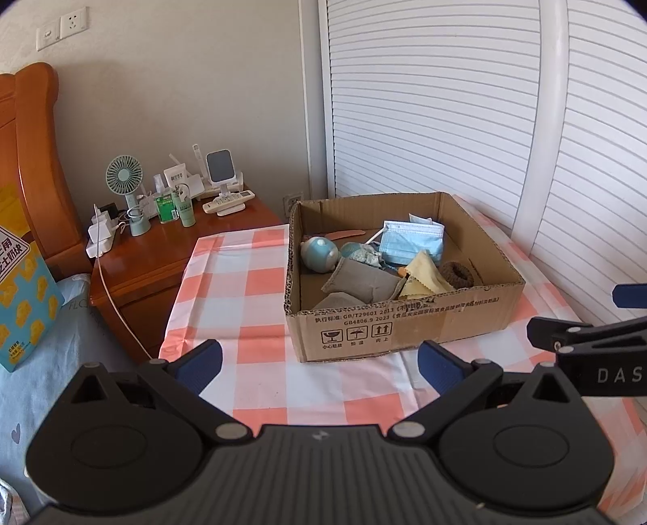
The point at (562, 244) sits 0.391 m from the camera.
Looking through the camera, the point at (392, 378) is about 0.292 m away.
From the lens, the point at (407, 101) is about 0.631 m away.
Of the point at (491, 51) and the point at (129, 180), the camera is farther from the point at (129, 180).
The depth of the point at (318, 142) is 1.028 m.
